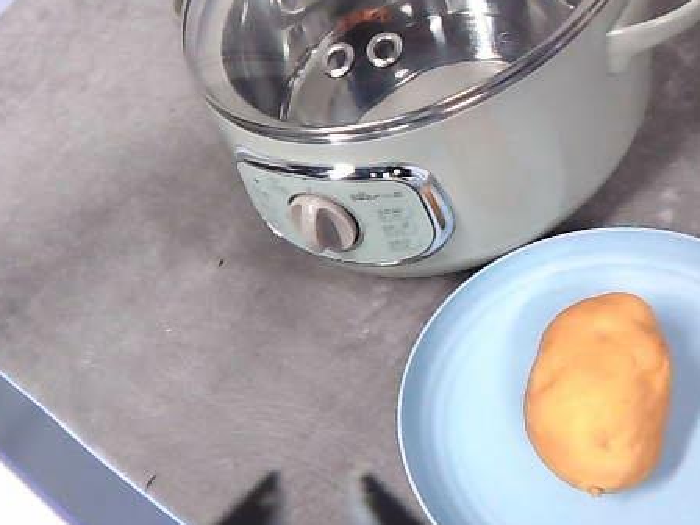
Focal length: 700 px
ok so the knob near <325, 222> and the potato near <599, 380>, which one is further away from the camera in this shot the knob
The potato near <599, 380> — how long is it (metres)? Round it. 0.09 m
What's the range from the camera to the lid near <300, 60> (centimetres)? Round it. 46 cm
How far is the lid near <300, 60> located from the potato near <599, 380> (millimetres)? 287 mm
